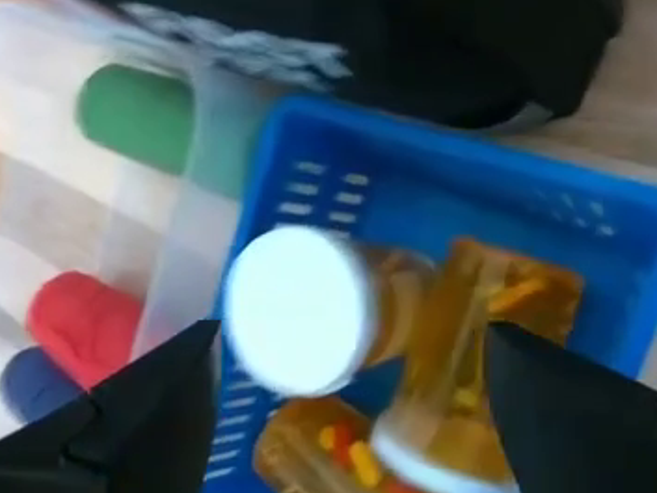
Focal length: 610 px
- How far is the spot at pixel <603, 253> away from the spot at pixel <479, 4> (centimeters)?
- 10 centimeters.
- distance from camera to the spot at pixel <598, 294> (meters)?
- 0.18 meters.
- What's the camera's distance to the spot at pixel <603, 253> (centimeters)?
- 18 centimeters.
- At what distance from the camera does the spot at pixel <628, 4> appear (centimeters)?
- 18 centimeters.
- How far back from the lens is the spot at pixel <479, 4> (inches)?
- 4 inches.
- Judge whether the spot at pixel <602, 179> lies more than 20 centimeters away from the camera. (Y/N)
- N.
